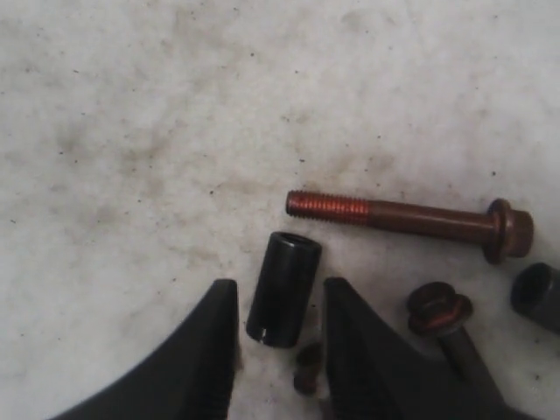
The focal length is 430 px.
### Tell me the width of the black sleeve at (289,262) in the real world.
1.7 cm.

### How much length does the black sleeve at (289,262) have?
3.6 cm.

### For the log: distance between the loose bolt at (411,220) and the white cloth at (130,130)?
9.9 cm.

